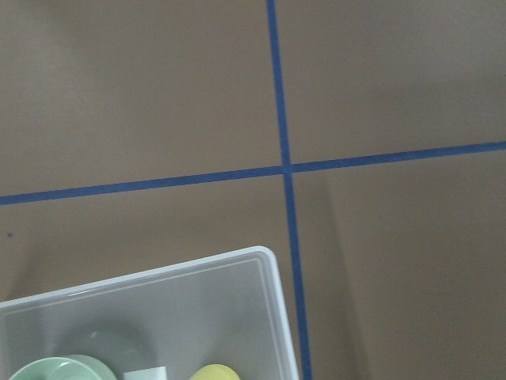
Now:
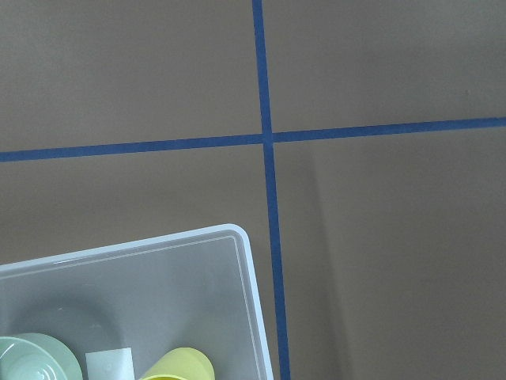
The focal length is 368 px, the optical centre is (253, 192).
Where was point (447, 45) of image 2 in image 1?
[445, 81]
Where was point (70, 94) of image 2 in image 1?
[112, 137]
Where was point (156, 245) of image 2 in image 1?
[188, 268]
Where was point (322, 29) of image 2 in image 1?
[330, 73]
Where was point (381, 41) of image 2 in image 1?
[384, 80]
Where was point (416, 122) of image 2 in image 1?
[421, 150]
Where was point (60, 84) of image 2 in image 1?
[103, 129]
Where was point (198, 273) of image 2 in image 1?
[227, 294]
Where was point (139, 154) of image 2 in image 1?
[172, 187]
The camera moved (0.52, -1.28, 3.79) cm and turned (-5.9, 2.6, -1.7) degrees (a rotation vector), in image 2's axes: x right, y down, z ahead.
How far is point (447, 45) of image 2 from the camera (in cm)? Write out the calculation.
Same point in image 1: (445, 81)
Lens distortion: small
Without the rotation = (445, 81) rotated by (5.9, -2.6, 1.7) degrees = (434, 47)
Parallax in x = 434 - 447 = -13 px
Pixels from centre = 434 - 253 = 181 px
Depth = (focal length * move right - pixels from centre * move ahead) / parallax = (368 * 0.52 - 181 * 3.79) / (-13) = (191.36 - 685.99) / (-13) = -494.63 / (-13) = 38.0 cm
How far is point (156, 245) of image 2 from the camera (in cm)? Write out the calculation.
Same point in image 1: (188, 268)
Lens distortion: small
Without the rotation = (188, 268) rotated by (5.9, -2.6, 1.7) degrees = (170, 228)
Parallax in y = 228 - 245 = -17 px
Pixels from centre = 228 - 192 = 36 px
Depth = (focal length * move down - pixels from centre * move ahead) / parallax = (368 * (-1.28) - 36 * 3.79) / (-17) = (-471.04 - 136.44) / (-17) = -607.48 / (-17) = 35.7 cm
